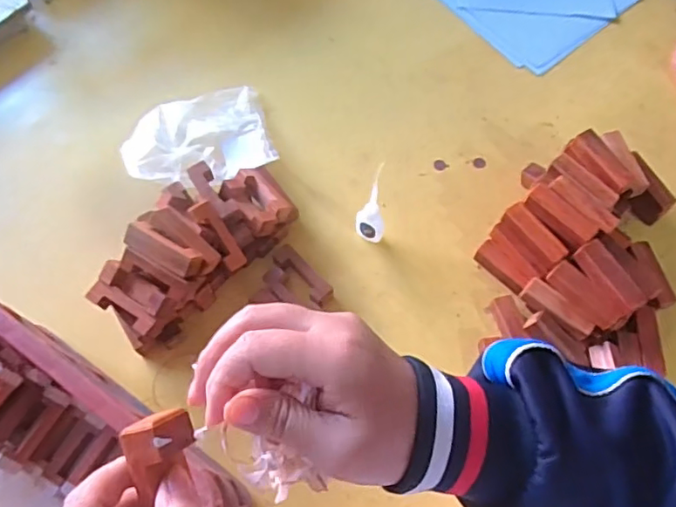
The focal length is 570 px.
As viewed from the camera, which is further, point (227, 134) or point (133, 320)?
point (227, 134)

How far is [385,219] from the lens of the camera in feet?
2.198

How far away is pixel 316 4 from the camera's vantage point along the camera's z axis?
82.6cm

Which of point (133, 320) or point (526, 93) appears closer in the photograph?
point (133, 320)

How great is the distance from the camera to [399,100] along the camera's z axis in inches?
29.37

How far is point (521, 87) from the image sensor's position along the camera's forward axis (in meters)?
0.757

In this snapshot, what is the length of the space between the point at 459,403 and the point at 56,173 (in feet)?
2.042

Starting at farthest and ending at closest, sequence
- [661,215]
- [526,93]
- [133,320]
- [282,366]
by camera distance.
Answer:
[526,93] → [661,215] → [133,320] → [282,366]

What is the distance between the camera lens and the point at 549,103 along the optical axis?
0.742 meters

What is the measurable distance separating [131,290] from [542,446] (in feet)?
1.430

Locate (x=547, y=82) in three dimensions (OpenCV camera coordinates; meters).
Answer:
(0.281, -0.229, 0.759)

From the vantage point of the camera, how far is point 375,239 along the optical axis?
2.147 ft

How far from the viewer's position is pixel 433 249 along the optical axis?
66.4 cm

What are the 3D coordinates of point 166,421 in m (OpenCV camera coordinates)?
(-0.074, 0.072, 0.248)

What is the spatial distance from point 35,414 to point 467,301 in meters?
0.449

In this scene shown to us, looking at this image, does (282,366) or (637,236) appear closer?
(282,366)

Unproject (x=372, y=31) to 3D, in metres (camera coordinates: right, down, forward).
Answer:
(0.050, -0.311, 0.803)

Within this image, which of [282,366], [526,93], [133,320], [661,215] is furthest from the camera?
[526,93]

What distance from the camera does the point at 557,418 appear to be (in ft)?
0.850

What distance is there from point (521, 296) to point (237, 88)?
1.419 ft

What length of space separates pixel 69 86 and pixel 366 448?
70.5 cm

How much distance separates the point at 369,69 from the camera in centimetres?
77.1

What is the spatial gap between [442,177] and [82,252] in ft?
1.432
